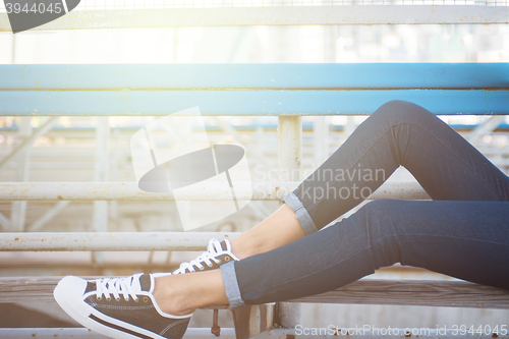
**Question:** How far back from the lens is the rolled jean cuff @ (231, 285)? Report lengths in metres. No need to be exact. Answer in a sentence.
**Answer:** The rolled jean cuff @ (231, 285) is at a depth of 0.84 m.

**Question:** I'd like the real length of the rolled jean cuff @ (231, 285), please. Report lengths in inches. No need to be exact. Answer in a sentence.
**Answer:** In real life, the rolled jean cuff @ (231, 285) is about 3 in long.

